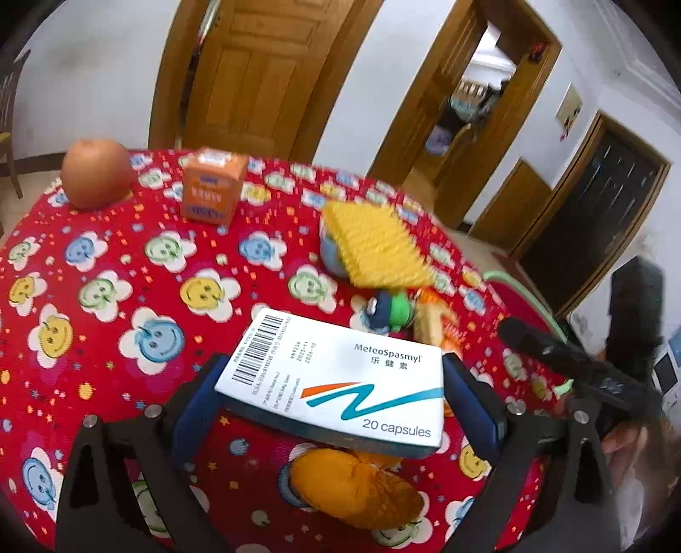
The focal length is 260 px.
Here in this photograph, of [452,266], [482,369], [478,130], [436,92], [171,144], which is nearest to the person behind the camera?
[482,369]

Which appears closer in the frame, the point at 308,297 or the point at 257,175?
the point at 308,297

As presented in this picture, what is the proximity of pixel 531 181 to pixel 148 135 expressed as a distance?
2.859 m

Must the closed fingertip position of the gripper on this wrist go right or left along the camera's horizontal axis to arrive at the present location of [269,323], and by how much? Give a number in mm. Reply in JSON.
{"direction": "left", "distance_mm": 31}

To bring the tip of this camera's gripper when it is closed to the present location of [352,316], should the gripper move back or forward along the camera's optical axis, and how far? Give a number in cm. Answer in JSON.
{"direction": "forward", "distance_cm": 5.2}

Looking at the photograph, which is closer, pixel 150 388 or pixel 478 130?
pixel 150 388

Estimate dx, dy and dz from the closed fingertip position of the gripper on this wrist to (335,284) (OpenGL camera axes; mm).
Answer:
(-1, 33, -69)

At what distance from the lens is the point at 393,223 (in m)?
0.219

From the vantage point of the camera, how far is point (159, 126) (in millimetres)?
985

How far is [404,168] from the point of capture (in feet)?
7.064

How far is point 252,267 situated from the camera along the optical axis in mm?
179

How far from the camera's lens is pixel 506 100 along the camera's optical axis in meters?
1.336

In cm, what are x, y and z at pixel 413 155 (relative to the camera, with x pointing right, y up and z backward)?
(68.7, 114.0, -211.3)

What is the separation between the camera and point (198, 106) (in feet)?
4.020

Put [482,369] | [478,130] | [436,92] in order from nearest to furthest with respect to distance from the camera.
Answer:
[482,369], [436,92], [478,130]

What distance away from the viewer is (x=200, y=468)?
82 mm

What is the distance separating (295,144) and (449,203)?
137.6 centimetres

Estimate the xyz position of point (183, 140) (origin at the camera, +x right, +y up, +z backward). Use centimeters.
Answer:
(-104.6, 95.7, -136.1)

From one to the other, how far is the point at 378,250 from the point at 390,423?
4.99 inches

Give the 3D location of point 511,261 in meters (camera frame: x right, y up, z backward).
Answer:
(1.807, 0.208, -2.274)

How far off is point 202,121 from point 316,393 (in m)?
1.839

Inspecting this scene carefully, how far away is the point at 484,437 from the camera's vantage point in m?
0.063

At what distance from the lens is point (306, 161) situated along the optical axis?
4.567ft

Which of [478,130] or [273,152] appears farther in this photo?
[478,130]

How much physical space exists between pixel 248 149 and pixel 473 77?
360.0cm

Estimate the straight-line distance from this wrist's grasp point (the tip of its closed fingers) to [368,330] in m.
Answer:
0.053

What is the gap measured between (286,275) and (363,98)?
1.393m
